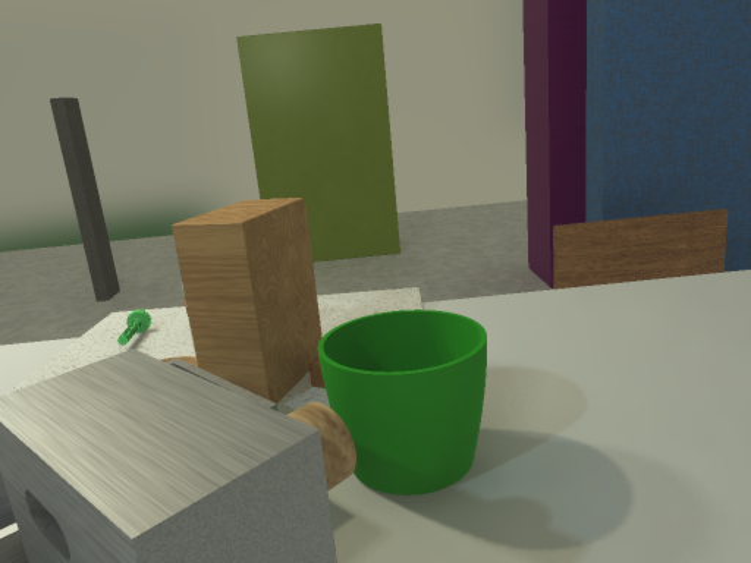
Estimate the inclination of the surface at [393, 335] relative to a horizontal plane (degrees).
86
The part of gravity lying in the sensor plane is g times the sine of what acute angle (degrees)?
74
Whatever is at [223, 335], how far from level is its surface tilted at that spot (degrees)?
90
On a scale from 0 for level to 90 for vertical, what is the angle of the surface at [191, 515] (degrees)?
89
